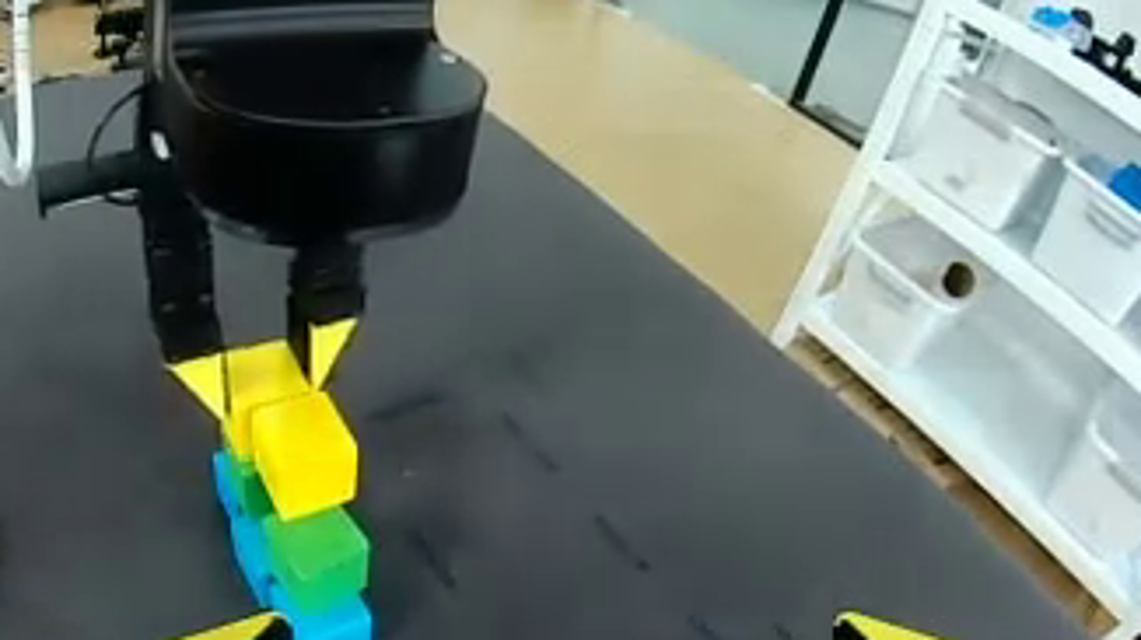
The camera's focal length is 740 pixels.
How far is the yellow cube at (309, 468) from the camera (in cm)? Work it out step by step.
Real size ≈ 4.1 cm
Opposite edges: (287, 400), (324, 510)
Apparent size = √((324 − 287)² + (510 − 400)²) = 116 px
Depth = focal length × real size ÷ apparent size = 740 × 4.1 ÷ 116 = 26.2 cm
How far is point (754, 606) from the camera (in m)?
0.345
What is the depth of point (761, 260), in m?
2.164
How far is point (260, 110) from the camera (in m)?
0.120
